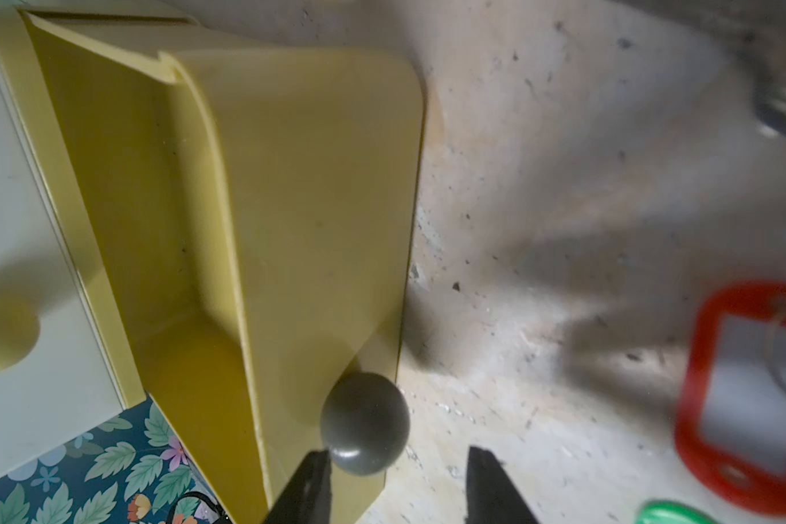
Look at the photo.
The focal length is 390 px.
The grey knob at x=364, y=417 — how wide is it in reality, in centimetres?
~3 cm
